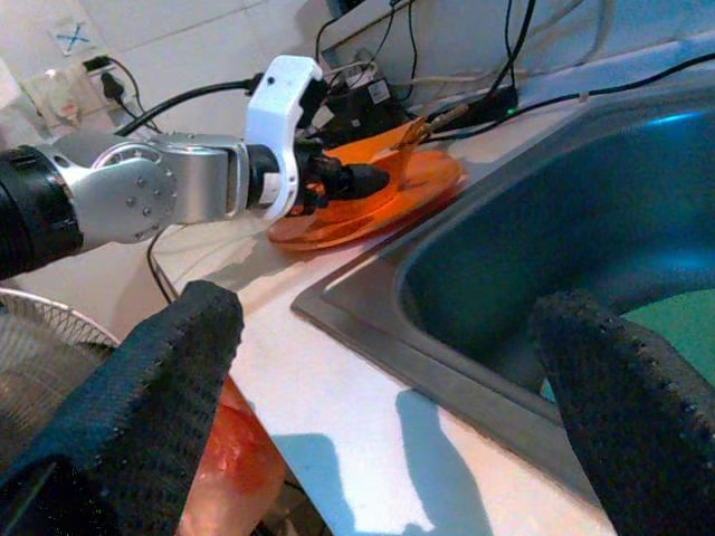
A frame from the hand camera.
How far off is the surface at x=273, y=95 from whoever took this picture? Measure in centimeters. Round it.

34 cm

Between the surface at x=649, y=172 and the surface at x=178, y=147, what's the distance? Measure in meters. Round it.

0.41 m

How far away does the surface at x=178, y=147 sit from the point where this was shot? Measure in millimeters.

280 mm

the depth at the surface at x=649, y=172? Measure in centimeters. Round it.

42 cm

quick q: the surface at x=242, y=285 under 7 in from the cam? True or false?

false

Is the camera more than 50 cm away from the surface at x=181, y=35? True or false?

true

